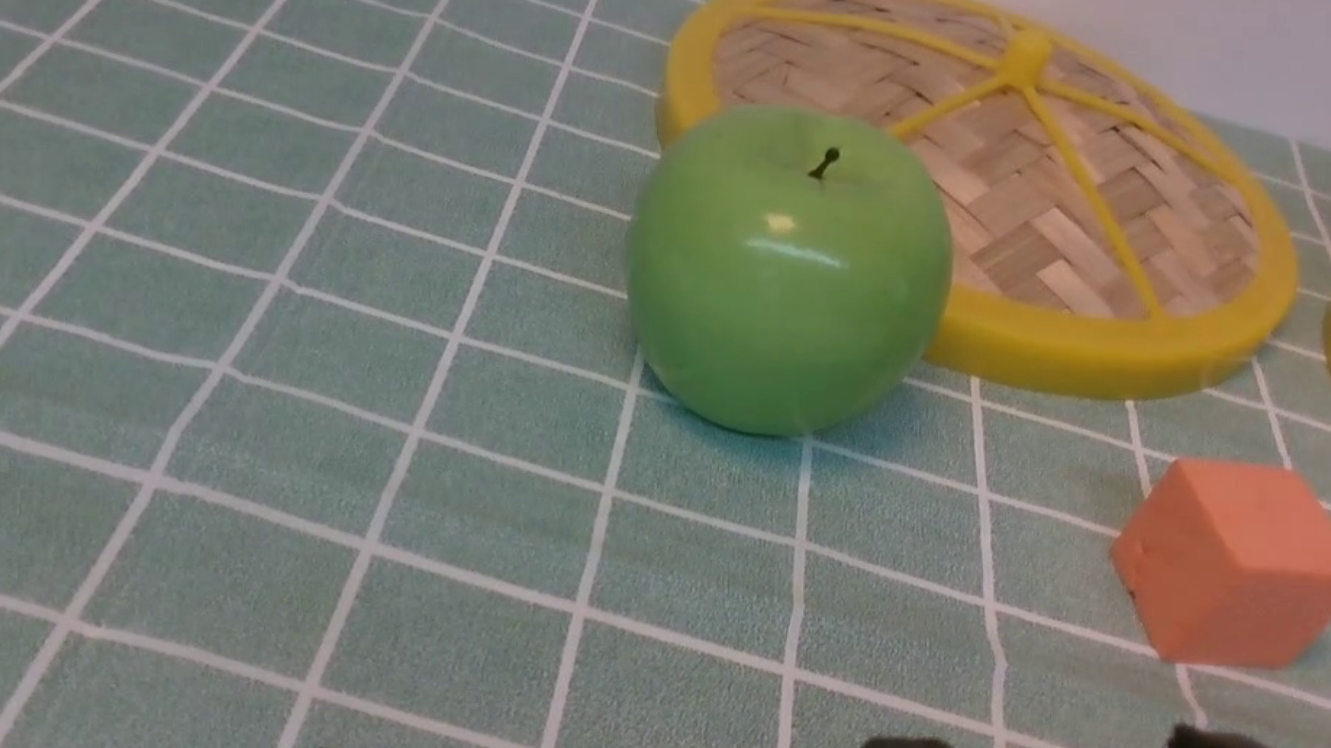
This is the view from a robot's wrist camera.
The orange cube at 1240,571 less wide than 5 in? yes
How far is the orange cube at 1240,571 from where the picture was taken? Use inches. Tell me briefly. Along the camera's viewing axis, the orange cube at 1240,571 is 11.5 in out.
